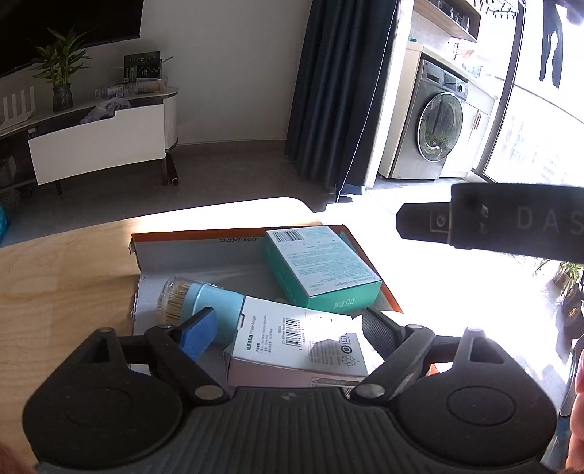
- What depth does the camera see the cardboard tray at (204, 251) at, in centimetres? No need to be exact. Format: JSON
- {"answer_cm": 26}
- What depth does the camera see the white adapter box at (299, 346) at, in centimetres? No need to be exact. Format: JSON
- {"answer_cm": 12}
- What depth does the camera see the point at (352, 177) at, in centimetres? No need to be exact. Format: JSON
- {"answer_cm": 121}
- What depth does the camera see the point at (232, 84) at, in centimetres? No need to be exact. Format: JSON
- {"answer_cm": 122}
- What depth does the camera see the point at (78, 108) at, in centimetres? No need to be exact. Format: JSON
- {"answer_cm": 73}
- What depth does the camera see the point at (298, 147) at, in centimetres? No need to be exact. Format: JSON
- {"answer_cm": 142}
